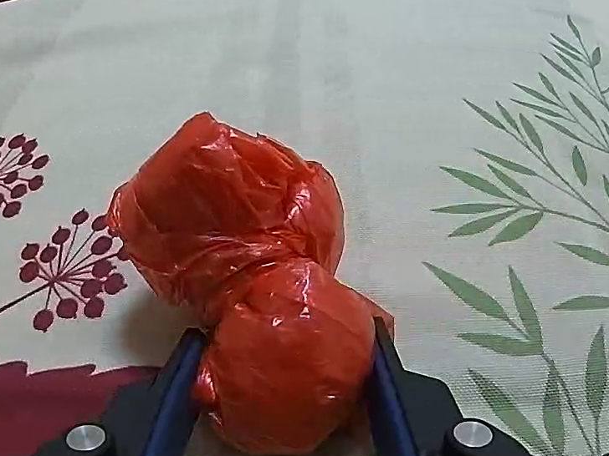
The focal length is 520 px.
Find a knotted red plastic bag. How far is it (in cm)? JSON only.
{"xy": [231, 226], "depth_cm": 10.5}
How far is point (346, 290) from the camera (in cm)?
10.3
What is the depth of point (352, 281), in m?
0.138
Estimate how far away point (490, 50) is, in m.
0.208
